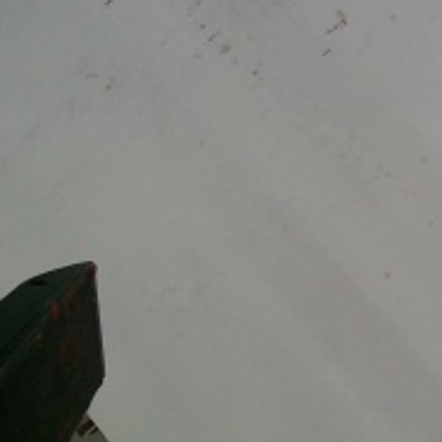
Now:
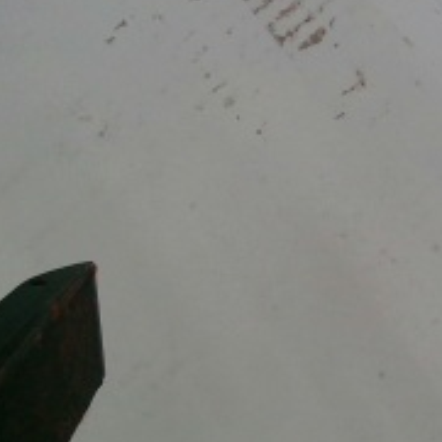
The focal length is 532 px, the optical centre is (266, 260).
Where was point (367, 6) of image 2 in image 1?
out of view
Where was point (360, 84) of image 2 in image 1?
[342, 22]
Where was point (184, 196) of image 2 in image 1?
[192, 136]
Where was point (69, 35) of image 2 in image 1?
[69, 0]
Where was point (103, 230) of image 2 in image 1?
[119, 175]
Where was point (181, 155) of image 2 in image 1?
[186, 99]
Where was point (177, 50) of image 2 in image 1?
[171, 6]
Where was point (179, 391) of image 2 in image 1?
[205, 312]
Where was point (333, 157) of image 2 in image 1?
[324, 89]
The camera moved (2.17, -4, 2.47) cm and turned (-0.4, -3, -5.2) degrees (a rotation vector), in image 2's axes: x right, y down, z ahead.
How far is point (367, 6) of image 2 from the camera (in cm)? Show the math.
In image 1: out of view, so can't triangulate
Depth ≈ 26.2 cm
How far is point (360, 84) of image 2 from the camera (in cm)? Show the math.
In image 1: (342, 22)
Lens distortion: small
Corrected for the turn = (342, 22) rotated by (0.4, 3, 5.2) degrees = (393, 24)
Disparity in y = 24 - 84 = -60 px
Pixels from centre = 24 - 260 = -236 px
Depth = (focal length * move down - pixels from centre * move ahead) / disparity = (532 * (-4) - (-236) * 2.47) / (-60) = (-2128 - (-582.92)) / (-60) = -1545.08 / (-60) = 25.8 cm
